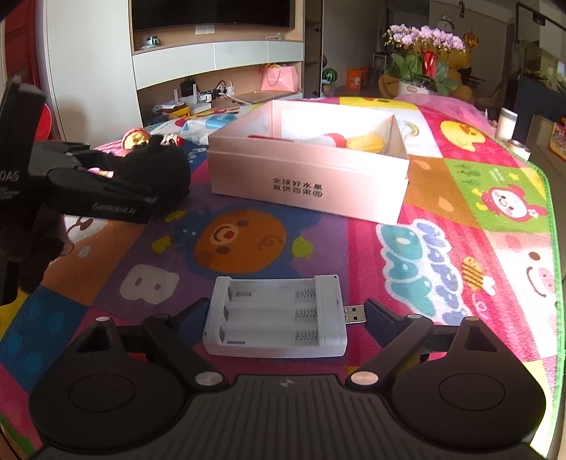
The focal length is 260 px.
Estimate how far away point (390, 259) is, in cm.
21.0
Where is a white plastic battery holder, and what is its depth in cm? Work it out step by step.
Location: (276, 318)
Opposite edges: (206, 318), (345, 316)
Apparent span = √((345 - 206)² + (318 - 316)²) = 139 px
True span ≈ 6.4 cm
Distance from the camera = focal length · true span / apparent span = 260 · 6.4 / 139 = 12.0 cm
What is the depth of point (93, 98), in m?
0.838
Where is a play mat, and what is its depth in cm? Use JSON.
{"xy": [460, 198], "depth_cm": 32.8}
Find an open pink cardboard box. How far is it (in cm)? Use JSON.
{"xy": [308, 177], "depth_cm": 23.7}
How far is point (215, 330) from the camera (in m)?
0.111
